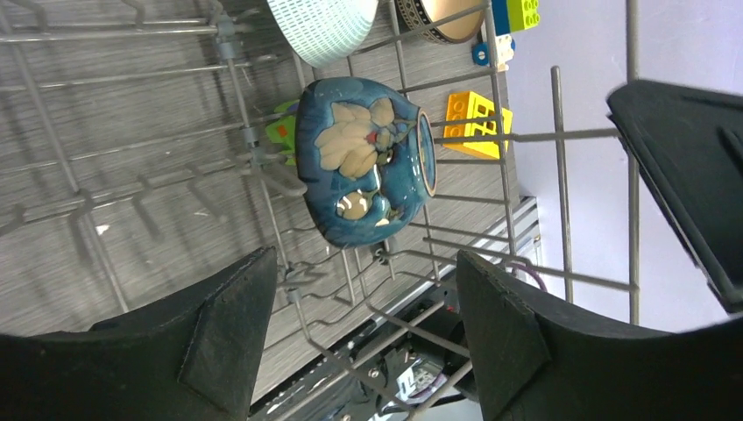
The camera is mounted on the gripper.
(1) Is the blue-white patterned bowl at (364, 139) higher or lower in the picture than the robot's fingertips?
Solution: higher
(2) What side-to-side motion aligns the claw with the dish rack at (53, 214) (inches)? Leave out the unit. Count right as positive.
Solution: -7.7
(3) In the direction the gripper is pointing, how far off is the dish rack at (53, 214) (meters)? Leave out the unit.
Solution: 0.066
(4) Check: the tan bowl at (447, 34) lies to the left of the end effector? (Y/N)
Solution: N
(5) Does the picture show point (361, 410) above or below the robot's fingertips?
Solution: below
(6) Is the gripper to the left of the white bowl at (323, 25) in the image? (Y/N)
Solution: N
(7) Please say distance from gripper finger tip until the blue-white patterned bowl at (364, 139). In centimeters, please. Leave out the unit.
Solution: 9.0
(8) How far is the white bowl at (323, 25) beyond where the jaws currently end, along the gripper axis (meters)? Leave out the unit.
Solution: 0.148
